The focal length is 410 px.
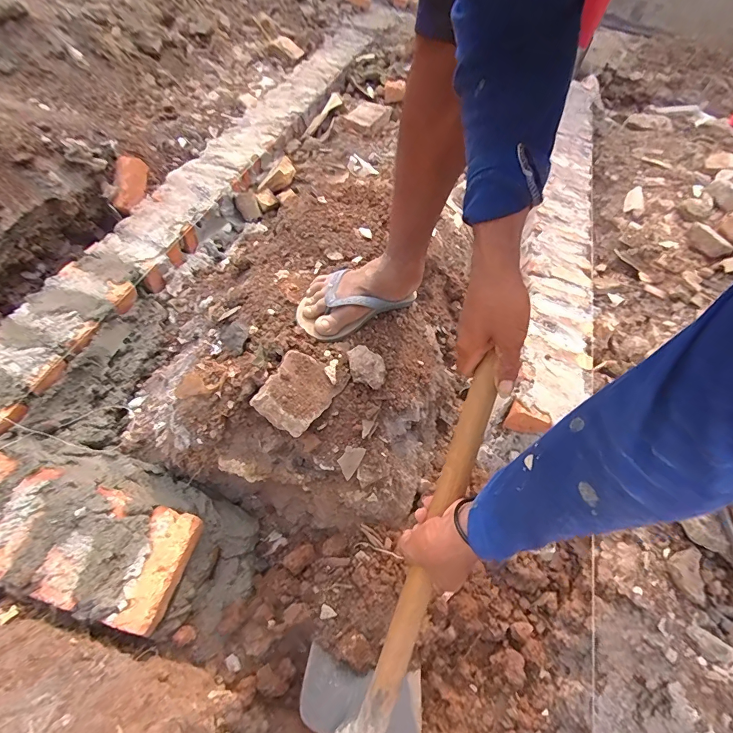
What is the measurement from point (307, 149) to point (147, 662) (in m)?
1.459

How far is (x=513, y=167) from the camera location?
0.369 metres

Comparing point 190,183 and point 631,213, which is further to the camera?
point 631,213

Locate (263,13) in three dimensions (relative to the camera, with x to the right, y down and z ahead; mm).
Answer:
(-502, -1719, 1996)

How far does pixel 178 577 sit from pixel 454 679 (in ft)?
1.693

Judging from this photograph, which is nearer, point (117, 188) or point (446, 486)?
point (446, 486)

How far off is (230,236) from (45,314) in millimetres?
525

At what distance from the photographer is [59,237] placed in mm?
1042

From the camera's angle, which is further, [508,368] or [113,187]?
[113,187]

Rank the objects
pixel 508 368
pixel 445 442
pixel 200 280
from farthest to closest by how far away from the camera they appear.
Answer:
pixel 200 280
pixel 445 442
pixel 508 368

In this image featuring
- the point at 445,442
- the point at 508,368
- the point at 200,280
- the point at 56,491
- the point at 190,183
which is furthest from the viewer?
the point at 190,183

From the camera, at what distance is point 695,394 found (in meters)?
0.228

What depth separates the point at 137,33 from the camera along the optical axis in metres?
1.488

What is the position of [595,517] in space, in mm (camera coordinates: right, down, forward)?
(167, 110, 299)

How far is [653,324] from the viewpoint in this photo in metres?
1.074

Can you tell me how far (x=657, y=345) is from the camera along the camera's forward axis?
1.033m

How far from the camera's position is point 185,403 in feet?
2.137

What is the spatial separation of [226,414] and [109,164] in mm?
884

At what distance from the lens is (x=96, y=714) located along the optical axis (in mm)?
467

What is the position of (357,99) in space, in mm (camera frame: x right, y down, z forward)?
(-40, -1131, 1735)

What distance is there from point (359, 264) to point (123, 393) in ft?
1.853

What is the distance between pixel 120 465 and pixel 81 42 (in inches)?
59.29

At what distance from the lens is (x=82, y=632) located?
57.4cm
